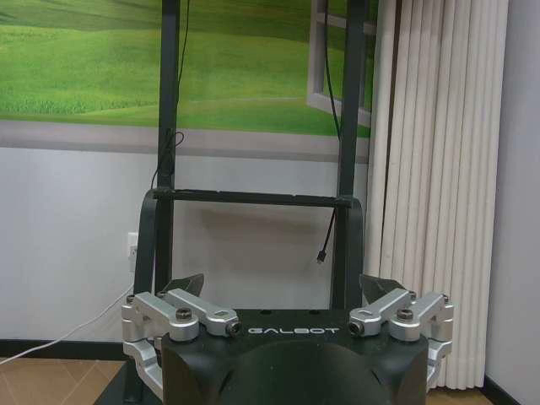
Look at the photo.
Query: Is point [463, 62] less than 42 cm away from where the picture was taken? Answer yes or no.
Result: no
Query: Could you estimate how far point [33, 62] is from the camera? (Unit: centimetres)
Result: 101.8 cm
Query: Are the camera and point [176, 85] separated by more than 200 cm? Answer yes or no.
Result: no
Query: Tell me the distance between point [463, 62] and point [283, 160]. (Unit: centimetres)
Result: 58.9 cm
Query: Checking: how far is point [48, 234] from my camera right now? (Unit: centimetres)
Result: 106.4 cm
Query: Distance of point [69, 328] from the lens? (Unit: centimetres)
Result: 109.0 cm
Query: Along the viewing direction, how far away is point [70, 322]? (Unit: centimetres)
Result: 108.9 cm
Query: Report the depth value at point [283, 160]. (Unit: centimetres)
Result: 107.4 cm
